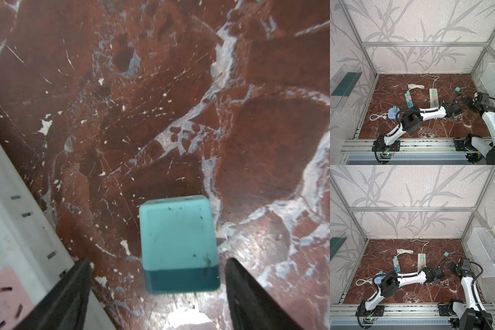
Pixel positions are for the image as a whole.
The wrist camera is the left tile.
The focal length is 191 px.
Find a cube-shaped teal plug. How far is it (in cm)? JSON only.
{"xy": [177, 242], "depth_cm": 10.2}
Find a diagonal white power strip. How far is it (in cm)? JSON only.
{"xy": [4, 203], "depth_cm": 11.5}
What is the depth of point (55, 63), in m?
0.142
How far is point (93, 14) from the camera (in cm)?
13.9
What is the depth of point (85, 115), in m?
0.138
